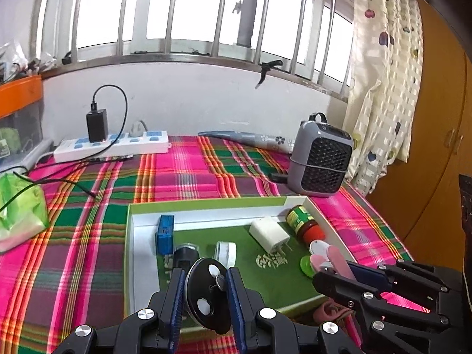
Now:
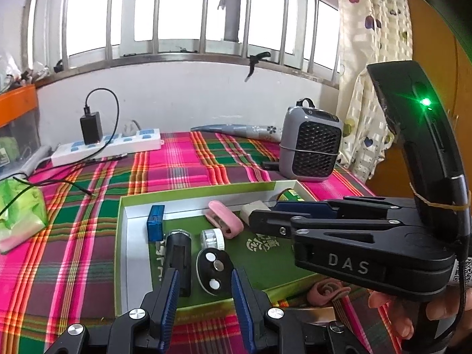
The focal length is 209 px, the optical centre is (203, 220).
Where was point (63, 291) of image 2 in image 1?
[65, 301]
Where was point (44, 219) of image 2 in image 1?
[44, 220]
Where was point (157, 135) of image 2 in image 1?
[165, 137]
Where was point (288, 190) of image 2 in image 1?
[298, 207]
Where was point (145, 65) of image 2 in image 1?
[156, 64]
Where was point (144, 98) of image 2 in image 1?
[152, 98]
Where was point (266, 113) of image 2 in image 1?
[273, 121]
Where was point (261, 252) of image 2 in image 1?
[270, 269]
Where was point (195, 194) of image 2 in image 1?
[206, 206]
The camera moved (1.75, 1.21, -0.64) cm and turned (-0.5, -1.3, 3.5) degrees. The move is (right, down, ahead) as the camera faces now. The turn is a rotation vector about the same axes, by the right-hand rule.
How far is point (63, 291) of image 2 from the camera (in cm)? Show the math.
In image 1: (65, 301)
Lens distortion: too large to triangulate
Depth by eye ≈ 17.0 cm
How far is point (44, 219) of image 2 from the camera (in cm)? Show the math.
In image 1: (44, 220)
Lens distortion: too large to triangulate
Depth by eye ≈ 22.7 cm
